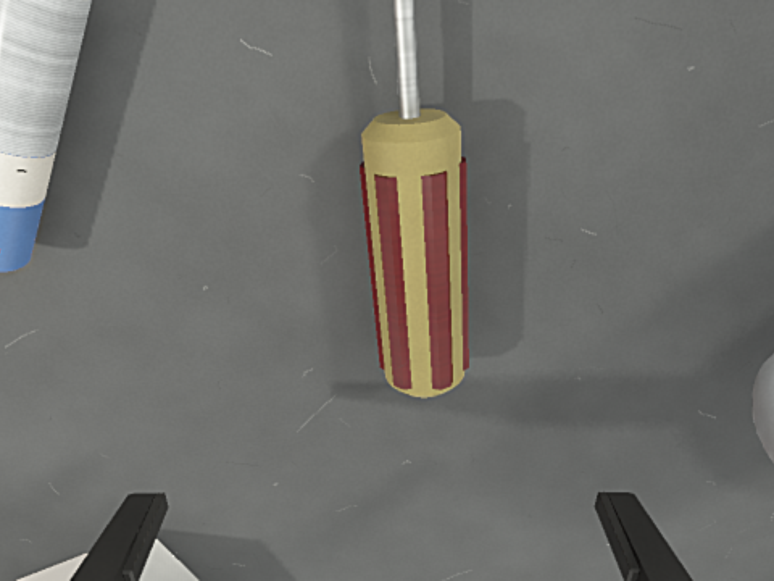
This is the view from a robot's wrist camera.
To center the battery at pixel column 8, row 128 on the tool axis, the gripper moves seventy-six millimetres left and seventy-nine millimetres up.
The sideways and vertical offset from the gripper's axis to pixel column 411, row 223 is seven millimetres right and fifty-nine millimetres up.
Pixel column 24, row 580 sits one hundred fifty-nine millimetres from the gripper's fingertips.
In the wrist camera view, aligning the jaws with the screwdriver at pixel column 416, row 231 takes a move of eight millimetres right and fifty-seven millimetres up.
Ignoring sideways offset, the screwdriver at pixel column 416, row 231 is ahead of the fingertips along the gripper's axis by twenty-two millimetres.
